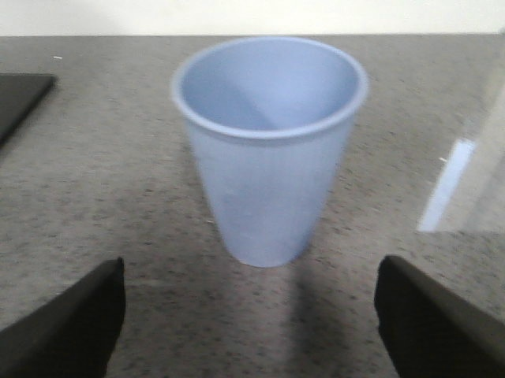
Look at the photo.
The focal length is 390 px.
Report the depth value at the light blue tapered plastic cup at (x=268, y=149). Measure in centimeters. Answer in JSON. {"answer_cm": 14.3}
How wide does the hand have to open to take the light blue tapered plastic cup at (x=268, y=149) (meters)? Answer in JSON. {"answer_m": 0.072}
